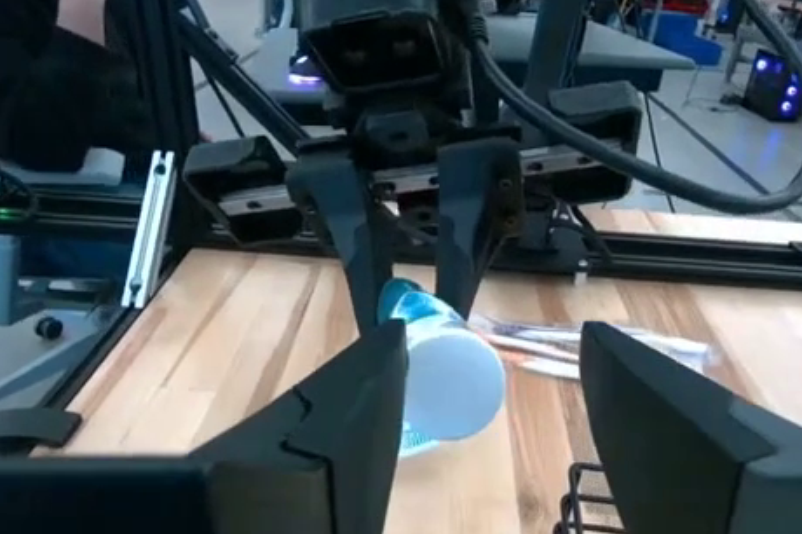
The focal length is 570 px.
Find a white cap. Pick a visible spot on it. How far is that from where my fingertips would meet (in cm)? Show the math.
Where the fingertips would meet: at (493, 342), depth ≈ 10.9 cm
White cap: at (457, 372), depth ≈ 11.4 cm
Forward = object depth − fingertip depth = 11.4 − 10.9 = 0.5 cm
Right of the fingertips ≈ -0.7 cm
Down from the fingertips ≈ 0.7 cm
Distance = √(forward² + right² + down²) = √(0.5² + (-0.7)² + 0.7²) = 1.1 cm
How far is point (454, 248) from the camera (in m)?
0.203
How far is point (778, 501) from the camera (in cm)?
5.2
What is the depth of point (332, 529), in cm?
6.1
